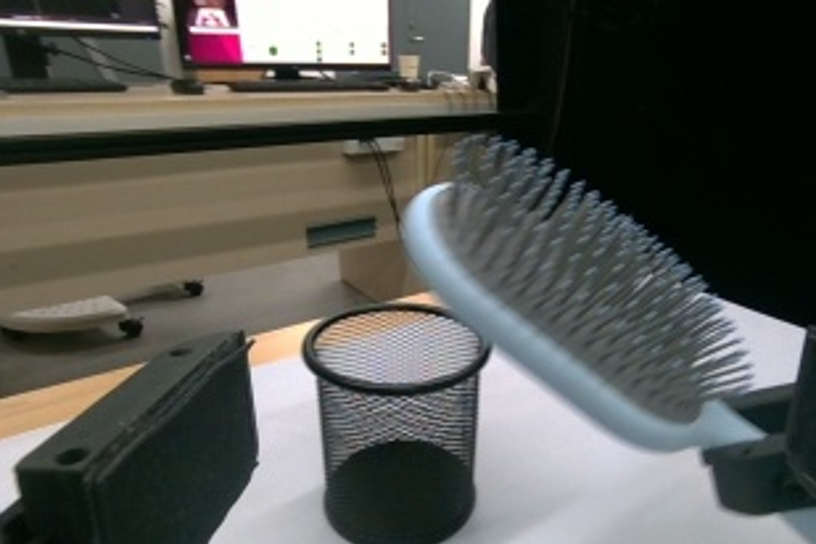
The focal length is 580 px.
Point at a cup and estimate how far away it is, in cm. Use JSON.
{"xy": [397, 357], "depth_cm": 31.4}
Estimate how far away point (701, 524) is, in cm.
30.5
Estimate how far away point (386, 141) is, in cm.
155.0
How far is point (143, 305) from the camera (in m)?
2.018
